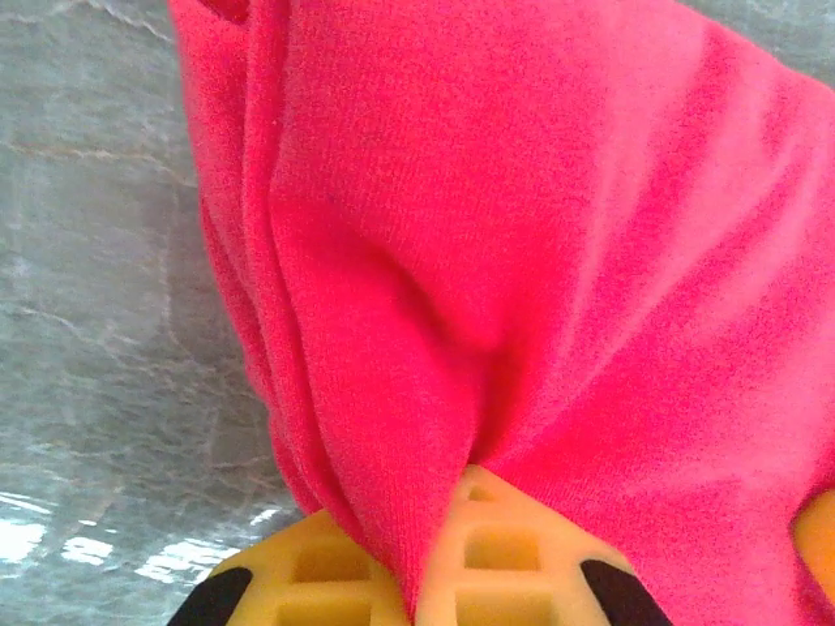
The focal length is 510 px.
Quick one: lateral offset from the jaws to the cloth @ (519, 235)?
1.8 cm right
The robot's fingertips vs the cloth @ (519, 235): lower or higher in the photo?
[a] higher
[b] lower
b
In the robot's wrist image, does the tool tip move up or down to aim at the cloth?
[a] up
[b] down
a
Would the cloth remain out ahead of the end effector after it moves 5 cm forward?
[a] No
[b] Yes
a
